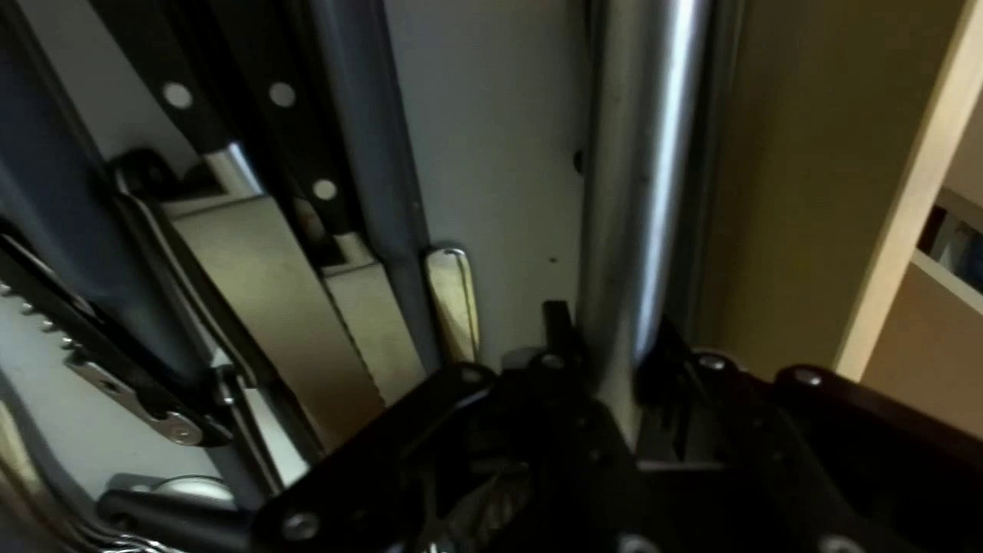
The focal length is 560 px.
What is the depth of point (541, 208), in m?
0.236
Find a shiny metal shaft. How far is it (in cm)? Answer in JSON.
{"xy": [650, 31], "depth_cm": 9.8}
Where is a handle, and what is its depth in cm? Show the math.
Pixel: (196, 117)
Opposite edges: (144, 82), (195, 48)
Span in the image = sqrt((195 - 144)^2 + (82 - 48)^2) = 61 px
Actual span ≈ 1.7 cm
Distance = focal length * actual span / span in the image = 560 * 1.7 / 61 = 15.6 cm
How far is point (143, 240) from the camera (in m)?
0.213
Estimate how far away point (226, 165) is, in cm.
18.2
